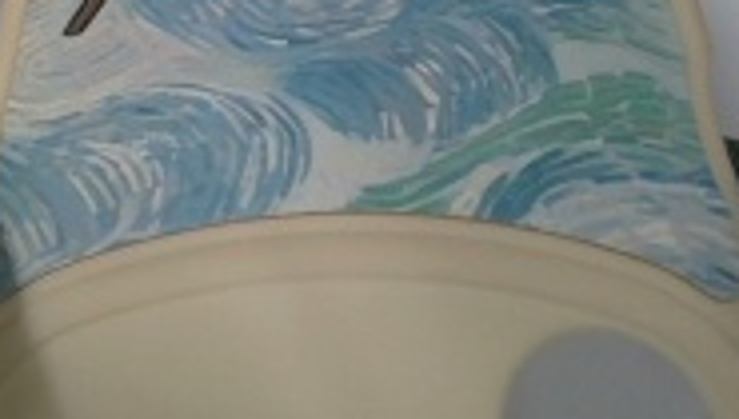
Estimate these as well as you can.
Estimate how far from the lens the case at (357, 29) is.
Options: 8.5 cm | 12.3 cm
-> 8.5 cm
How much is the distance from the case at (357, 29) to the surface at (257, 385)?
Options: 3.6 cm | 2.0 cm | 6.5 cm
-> 3.6 cm
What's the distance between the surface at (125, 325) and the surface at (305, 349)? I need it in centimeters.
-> 1.5 cm
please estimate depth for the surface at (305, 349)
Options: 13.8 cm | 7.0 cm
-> 7.0 cm
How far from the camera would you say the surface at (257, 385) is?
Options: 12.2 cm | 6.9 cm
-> 6.9 cm
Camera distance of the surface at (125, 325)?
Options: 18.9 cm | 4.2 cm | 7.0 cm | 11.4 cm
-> 7.0 cm
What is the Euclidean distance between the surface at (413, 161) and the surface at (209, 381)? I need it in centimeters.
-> 2.6 cm
